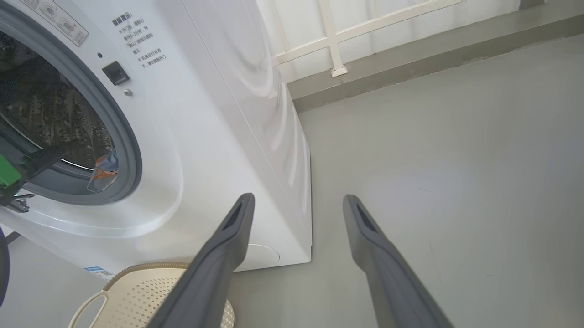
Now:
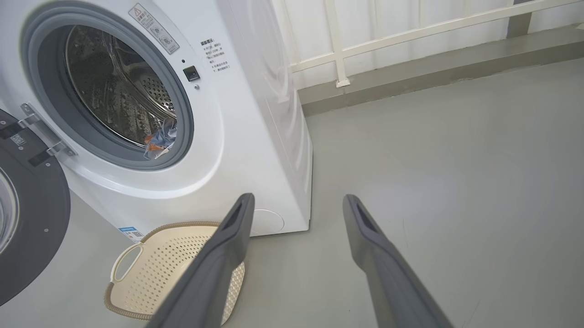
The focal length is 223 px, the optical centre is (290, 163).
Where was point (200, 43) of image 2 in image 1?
[113, 23]
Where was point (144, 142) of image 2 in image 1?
[95, 166]
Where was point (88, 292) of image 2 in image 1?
out of view
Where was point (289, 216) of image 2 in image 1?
[283, 248]
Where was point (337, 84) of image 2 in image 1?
[333, 74]
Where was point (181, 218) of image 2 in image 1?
[152, 256]
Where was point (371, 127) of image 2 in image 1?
[375, 121]
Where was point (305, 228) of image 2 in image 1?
[306, 259]
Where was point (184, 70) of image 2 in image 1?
[104, 69]
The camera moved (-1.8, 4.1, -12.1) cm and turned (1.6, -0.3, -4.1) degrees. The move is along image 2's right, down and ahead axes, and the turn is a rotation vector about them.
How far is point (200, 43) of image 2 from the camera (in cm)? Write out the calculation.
Match in image 1: (113, 23)
Lens distortion: too large to triangulate
Estimated depth: about 31.1 cm
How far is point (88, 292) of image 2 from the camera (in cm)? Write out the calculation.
Match in image 1: out of view, so can't triangulate
Estimated depth: about 65.9 cm
